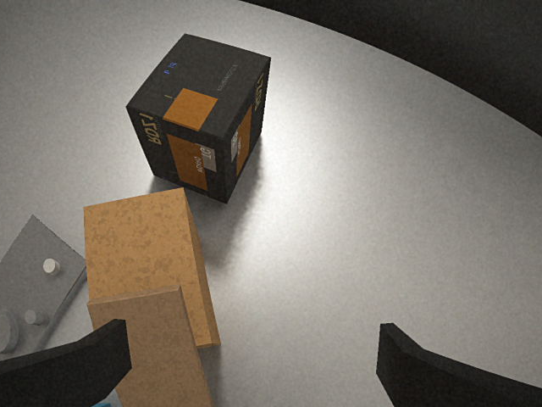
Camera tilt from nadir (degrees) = 24 deg
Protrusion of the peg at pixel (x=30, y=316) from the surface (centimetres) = 1 cm
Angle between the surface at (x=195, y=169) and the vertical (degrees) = 0 deg
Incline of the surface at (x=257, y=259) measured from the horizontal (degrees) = 0 deg
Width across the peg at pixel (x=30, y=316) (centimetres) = 1 cm
